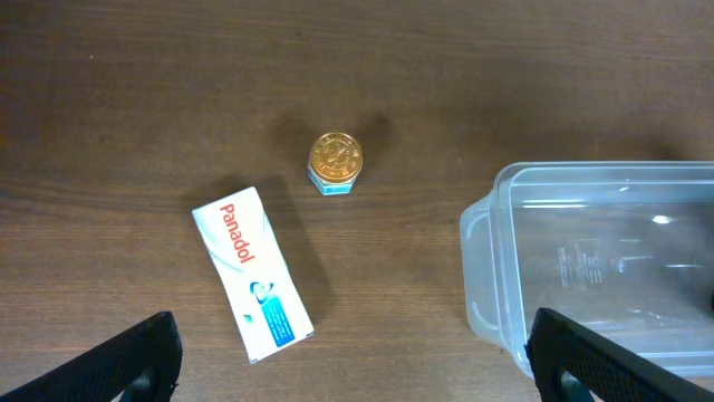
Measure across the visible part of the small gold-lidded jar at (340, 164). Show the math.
Actual size ≈ 4.0 cm
Edge pixels: (308, 164), (362, 164)
Size in pixels = 362 − 308 = 54 px
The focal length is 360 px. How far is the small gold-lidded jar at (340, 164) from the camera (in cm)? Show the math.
Distance = focal length × actual size ÷ size in pixels = 360 × 4.0 ÷ 54 = 26.7 cm
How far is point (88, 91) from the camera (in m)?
0.317
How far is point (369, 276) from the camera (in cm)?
30.5
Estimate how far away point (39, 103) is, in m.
0.310
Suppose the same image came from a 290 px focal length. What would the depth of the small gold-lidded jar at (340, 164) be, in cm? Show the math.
Distance = focal length × actual size ÷ size in pixels = 290 × 4.0 ÷ 54 = 21.5 cm
